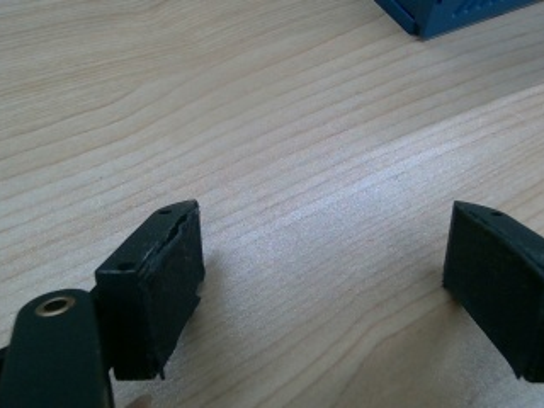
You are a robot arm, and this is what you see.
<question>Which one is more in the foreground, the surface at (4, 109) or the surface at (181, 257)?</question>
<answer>surface at (181, 257)</answer>
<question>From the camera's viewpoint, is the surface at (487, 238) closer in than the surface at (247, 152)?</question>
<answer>yes</answer>
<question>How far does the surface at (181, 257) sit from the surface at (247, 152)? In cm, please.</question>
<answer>5.7</answer>
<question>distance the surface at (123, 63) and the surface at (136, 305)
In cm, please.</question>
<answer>12.1</answer>
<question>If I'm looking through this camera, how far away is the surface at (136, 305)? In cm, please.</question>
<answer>6.5</answer>
